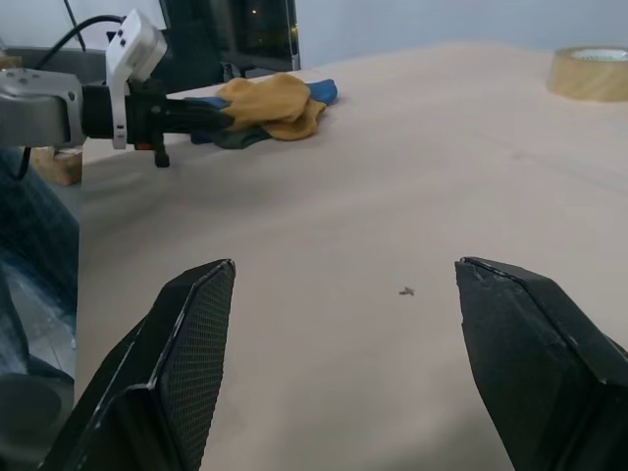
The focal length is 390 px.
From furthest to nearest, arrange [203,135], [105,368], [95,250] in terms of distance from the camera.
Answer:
[203,135] → [95,250] → [105,368]

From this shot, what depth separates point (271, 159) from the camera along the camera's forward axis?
38.9cm

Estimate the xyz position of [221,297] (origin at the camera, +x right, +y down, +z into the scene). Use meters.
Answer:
(-0.020, 0.015, 0.090)

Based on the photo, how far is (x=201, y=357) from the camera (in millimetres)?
74

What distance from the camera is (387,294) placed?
0.21m

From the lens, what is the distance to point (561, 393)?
0.197ft

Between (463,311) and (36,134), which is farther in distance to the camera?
(36,134)

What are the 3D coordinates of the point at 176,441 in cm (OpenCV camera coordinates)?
(-2.2, 3.4, 6.2)

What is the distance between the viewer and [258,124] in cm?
43.2

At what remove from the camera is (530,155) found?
0.34 metres

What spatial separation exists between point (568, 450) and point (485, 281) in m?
0.03

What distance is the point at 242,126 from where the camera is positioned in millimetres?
431

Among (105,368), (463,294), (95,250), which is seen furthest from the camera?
(95,250)

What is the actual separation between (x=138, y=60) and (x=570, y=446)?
379 mm

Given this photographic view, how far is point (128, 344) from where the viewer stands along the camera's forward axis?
0.07 metres

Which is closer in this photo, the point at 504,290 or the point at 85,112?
the point at 504,290

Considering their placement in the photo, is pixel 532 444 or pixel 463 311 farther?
pixel 463 311

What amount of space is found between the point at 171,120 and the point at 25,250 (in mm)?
642

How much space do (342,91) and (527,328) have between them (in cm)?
56.2

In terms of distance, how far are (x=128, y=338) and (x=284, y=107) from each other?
0.41 metres

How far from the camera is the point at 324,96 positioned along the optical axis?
517 mm

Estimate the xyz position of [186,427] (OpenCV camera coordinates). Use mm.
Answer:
(-21, 33, 66)

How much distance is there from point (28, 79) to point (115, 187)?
11.0 cm
